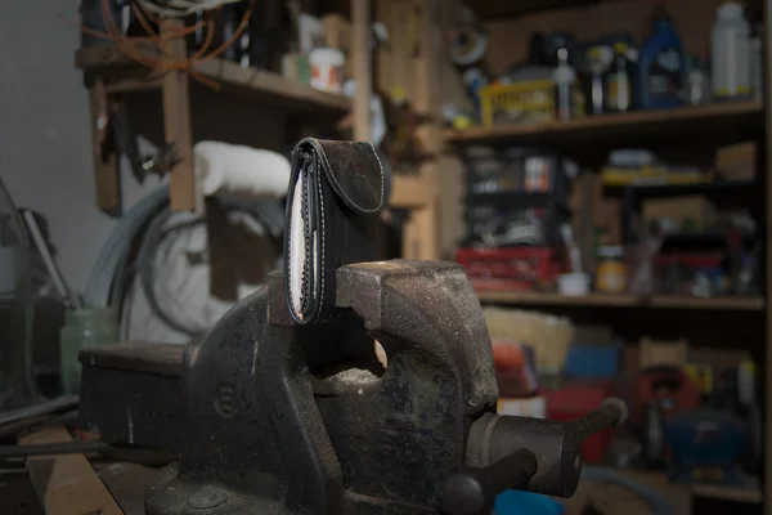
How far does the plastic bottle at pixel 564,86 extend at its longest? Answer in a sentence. Judging from the image, the plastic bottle at pixel 564,86 is about 0.17m long.
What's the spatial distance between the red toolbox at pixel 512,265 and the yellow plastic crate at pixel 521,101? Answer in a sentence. A straight line from the red toolbox at pixel 512,265 to the yellow plastic crate at pixel 521,101 would be 0.42m long.
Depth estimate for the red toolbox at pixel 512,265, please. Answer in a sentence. The red toolbox at pixel 512,265 sits 2.39m from the camera.
